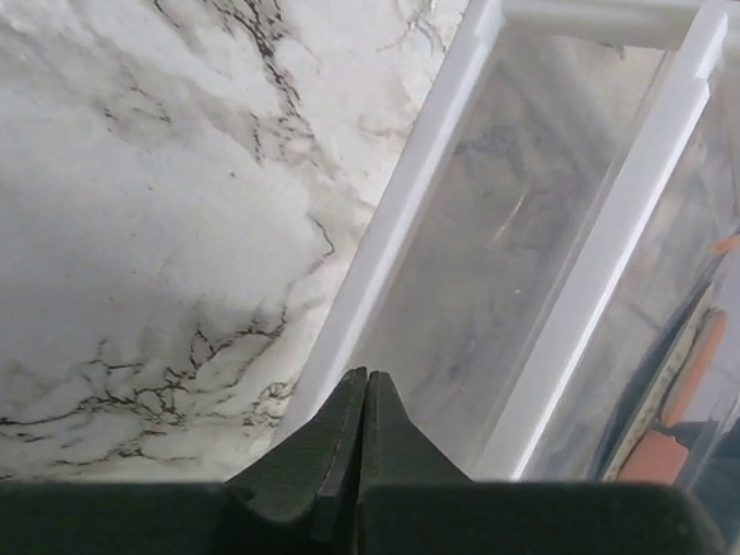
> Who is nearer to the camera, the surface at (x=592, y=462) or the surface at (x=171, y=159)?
The surface at (x=171, y=159)
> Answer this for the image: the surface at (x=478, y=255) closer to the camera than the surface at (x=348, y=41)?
No
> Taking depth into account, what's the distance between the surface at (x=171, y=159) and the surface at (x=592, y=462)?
~0.153 metres
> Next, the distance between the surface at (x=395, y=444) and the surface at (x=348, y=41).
~0.106 metres
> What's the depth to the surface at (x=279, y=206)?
~0.157 metres
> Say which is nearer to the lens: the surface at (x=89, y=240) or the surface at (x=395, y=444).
The surface at (x=395, y=444)
